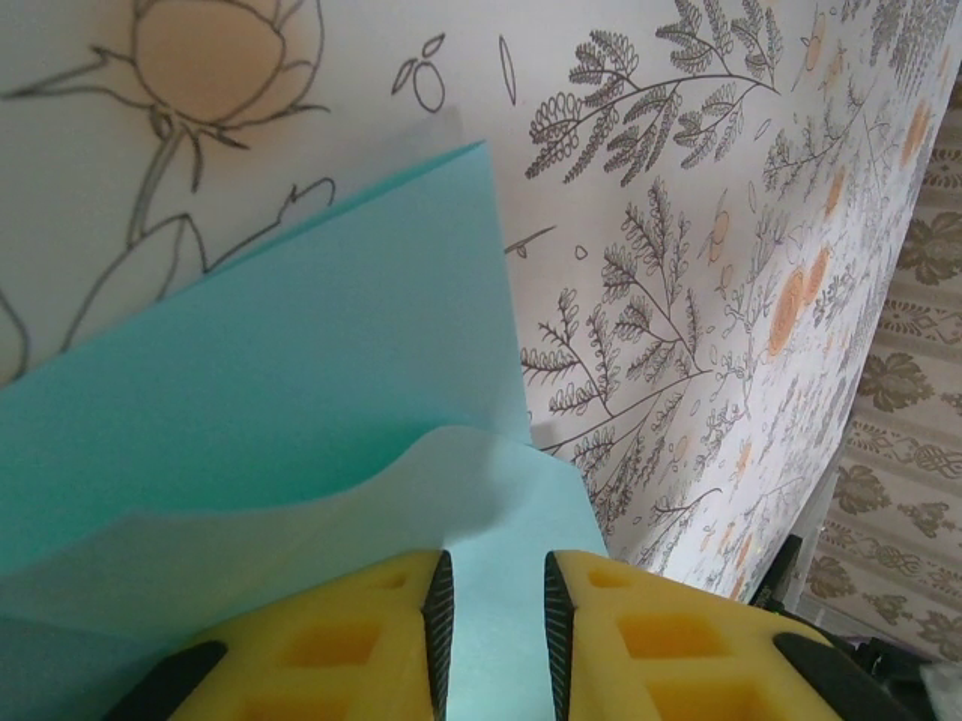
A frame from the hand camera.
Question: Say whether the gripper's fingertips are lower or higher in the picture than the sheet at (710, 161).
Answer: lower

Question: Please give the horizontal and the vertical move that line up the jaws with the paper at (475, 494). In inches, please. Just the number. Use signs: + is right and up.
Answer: [-0.1, 0.4]

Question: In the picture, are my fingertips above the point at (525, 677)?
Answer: yes

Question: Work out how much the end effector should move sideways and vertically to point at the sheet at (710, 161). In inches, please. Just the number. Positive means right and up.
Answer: [2.0, 2.1]

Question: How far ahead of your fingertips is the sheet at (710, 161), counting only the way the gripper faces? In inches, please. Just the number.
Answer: 2.9

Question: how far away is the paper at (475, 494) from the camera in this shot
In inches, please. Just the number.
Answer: 3.8

